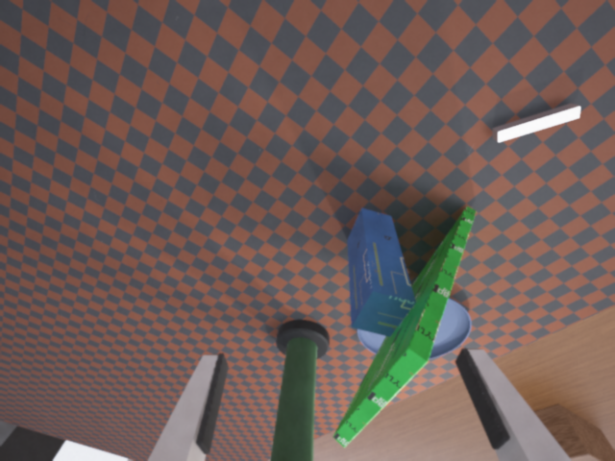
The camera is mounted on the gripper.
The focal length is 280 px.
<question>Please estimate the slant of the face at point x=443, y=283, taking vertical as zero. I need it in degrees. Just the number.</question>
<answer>0</answer>
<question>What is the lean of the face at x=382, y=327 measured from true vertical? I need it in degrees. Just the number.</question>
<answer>90</answer>
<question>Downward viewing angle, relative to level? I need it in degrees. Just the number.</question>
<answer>55</answer>
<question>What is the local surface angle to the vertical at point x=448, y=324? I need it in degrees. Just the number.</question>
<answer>90</answer>
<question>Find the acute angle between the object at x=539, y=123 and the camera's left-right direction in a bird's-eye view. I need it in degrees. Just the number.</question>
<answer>21</answer>
